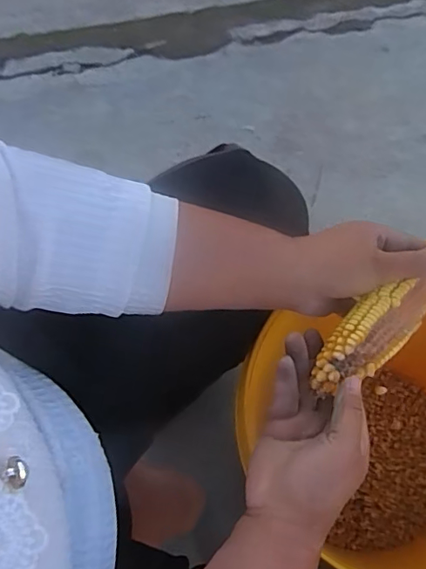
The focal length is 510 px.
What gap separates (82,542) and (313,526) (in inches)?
5.75

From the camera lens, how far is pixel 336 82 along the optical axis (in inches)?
37.52

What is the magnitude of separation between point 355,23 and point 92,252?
0.887m

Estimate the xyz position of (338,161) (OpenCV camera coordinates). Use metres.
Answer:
(0.221, -0.205, 0.893)

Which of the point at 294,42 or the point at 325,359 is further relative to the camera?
the point at 294,42

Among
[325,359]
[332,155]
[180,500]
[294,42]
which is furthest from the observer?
[294,42]

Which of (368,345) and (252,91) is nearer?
(368,345)

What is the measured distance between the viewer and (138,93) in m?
0.996

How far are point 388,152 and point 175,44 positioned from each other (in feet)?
1.471

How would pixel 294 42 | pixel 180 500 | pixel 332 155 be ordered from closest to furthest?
1. pixel 180 500
2. pixel 332 155
3. pixel 294 42

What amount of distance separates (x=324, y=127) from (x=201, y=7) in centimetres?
36.0

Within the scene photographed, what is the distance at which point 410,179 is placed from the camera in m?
0.860

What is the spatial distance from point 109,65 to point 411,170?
585mm

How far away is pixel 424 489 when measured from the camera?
621 mm

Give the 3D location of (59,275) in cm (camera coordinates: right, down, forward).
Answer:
(-9.5, -0.3, 33.7)

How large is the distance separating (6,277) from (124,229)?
0.078 metres

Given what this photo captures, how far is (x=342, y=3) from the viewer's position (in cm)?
102.3

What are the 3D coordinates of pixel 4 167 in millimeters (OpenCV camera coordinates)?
(-119, -65, 324)

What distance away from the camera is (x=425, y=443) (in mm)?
639

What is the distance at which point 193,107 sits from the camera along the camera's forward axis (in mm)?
963

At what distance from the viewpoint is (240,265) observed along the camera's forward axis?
362mm

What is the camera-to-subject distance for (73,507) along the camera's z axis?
318 mm
